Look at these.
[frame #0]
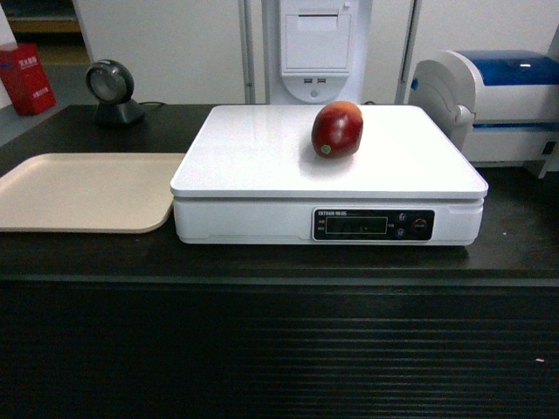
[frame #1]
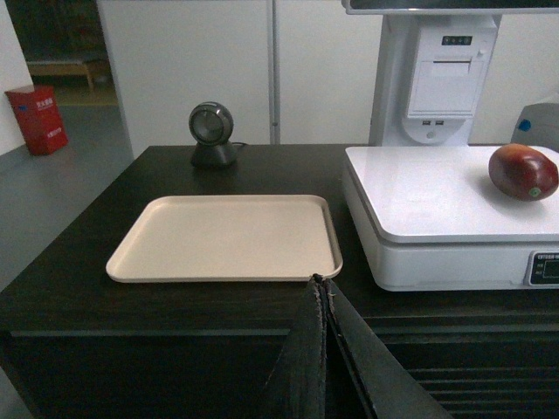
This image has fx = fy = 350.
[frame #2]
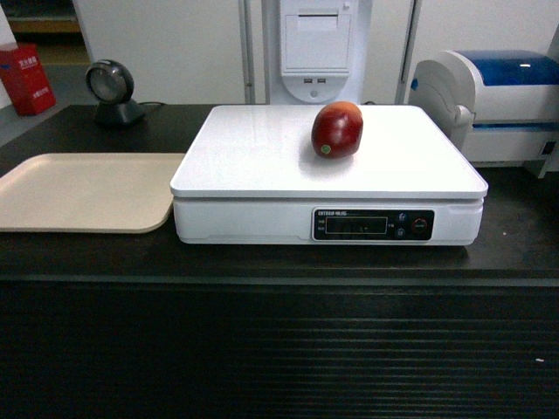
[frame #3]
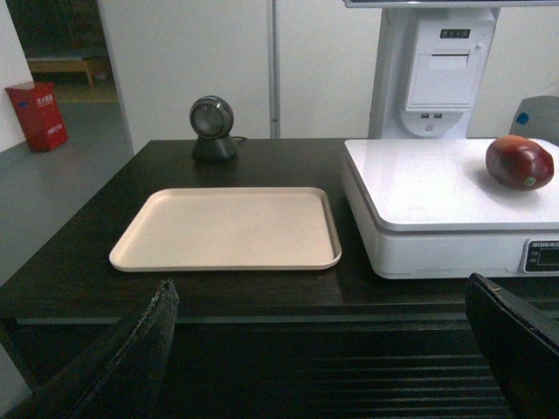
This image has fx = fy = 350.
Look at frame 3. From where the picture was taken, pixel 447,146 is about fifty-eight centimetres away.
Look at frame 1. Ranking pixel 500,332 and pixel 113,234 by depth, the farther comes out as pixel 113,234.
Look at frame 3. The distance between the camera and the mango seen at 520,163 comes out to forty centimetres.
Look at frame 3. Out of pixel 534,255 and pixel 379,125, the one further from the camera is pixel 379,125.
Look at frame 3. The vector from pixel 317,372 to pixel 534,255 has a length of twenty-eight centimetres.
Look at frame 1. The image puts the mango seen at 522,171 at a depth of forty centimetres.
